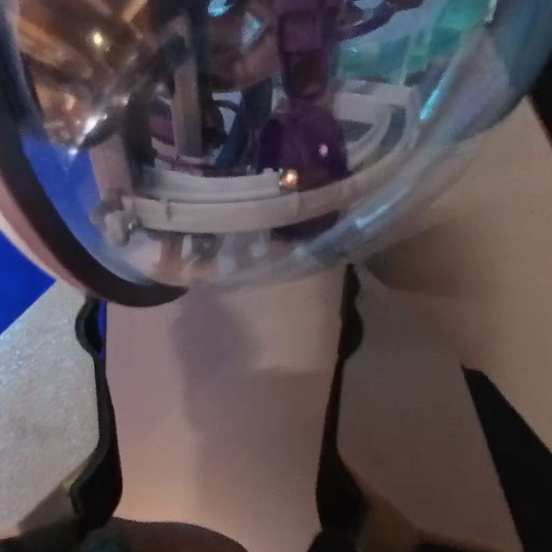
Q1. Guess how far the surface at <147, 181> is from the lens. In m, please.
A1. approximately 0.070 m

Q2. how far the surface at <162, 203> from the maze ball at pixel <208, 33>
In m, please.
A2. approximately 0.025 m

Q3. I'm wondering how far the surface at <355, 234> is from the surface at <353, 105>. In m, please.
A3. approximately 0.025 m

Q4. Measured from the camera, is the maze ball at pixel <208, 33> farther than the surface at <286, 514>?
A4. no

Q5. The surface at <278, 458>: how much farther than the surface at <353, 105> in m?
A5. approximately 0.086 m

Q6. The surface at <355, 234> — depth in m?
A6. approximately 0.089 m

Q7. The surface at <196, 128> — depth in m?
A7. approximately 0.068 m

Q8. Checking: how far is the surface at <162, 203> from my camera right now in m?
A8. approximately 0.072 m

